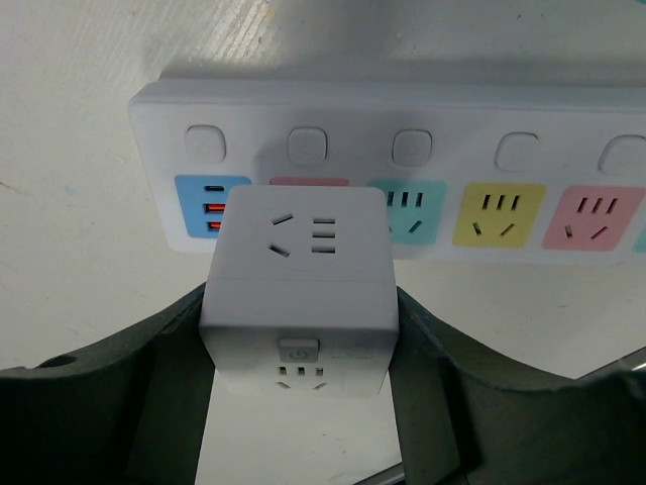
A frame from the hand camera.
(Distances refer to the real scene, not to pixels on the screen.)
the point at (633, 318)–the point at (340, 183) distance:
22.3 cm
closer to viewer the point at (340, 183) vs the point at (583, 401):
The point at (583, 401)
the point at (291, 252) depth estimate:
12.5 cm
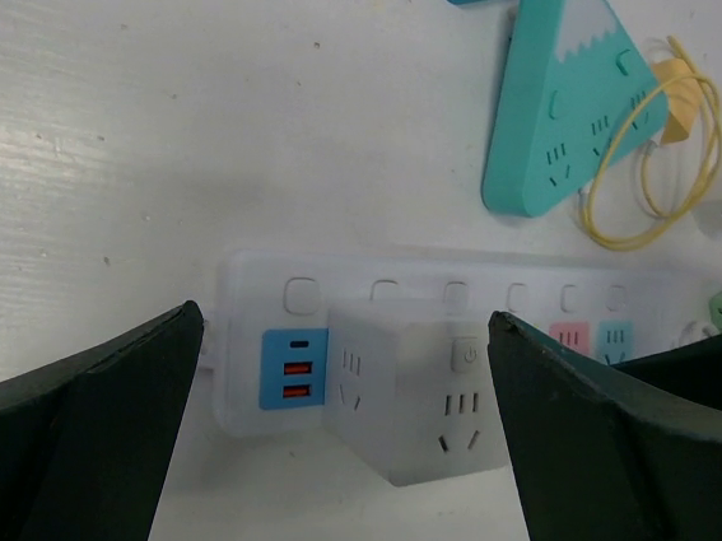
the point at (133, 175)–the point at (232, 141) distance:
4.6 cm
closer to viewer the point at (232, 141) vs the point at (489, 460):
The point at (489, 460)
the point at (186, 110) depth estimate:
22.0 cm
